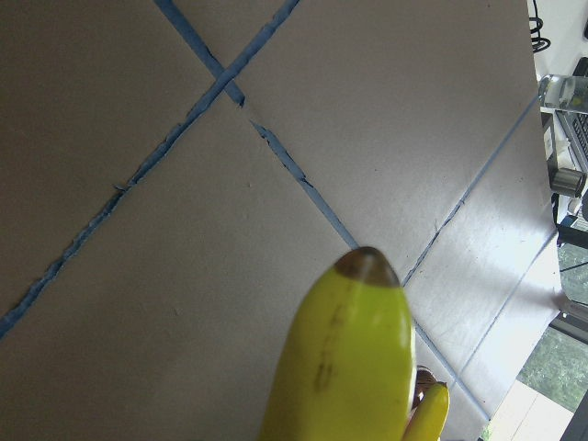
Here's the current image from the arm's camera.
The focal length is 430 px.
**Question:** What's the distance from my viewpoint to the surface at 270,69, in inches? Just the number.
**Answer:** 13.5

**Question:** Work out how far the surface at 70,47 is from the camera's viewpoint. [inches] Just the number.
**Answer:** 9.8

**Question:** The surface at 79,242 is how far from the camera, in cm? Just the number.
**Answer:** 29.1

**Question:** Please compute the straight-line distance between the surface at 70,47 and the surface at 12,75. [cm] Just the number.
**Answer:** 3.6

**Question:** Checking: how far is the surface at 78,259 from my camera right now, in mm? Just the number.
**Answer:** 294

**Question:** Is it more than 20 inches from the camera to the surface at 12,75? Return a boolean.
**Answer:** False

